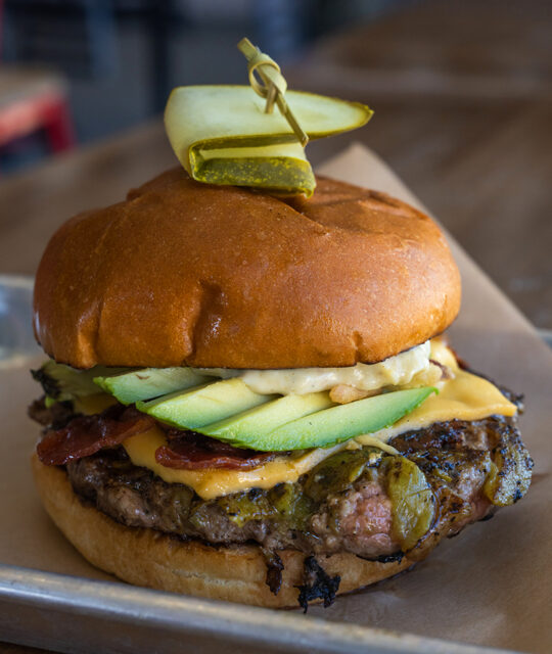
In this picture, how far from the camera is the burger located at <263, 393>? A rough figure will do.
Its depth is about 348 mm.
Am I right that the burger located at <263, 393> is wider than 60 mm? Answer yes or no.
Yes
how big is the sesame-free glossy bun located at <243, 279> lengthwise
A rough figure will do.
About 109 mm, I think.
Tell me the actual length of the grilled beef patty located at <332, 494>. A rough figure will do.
It's about 115 mm long.
